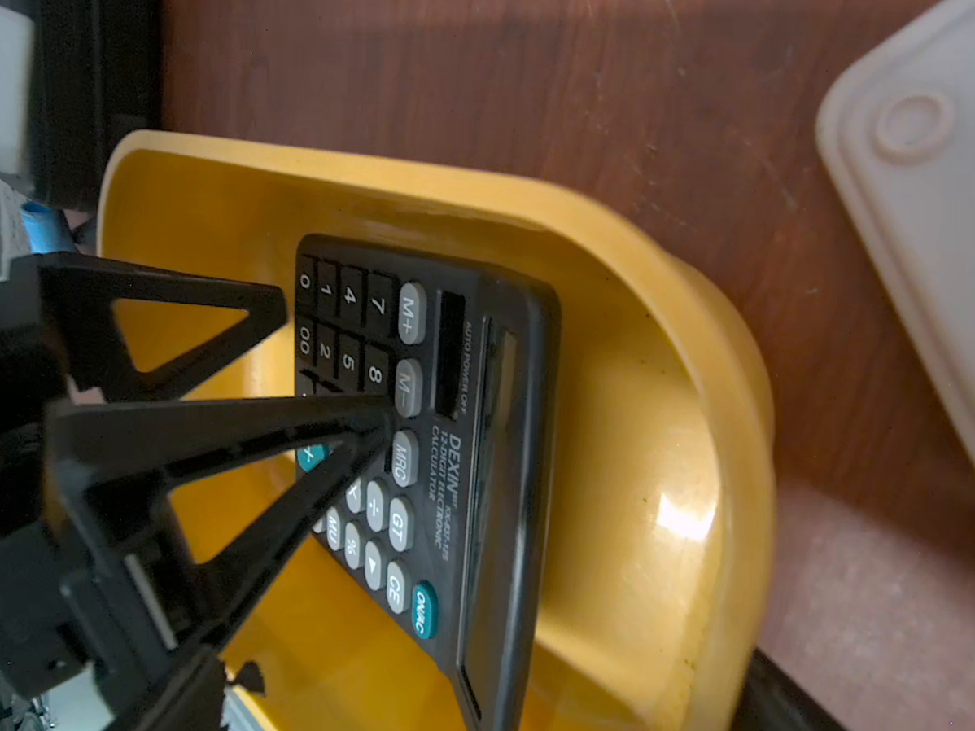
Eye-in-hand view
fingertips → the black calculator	8 cm.
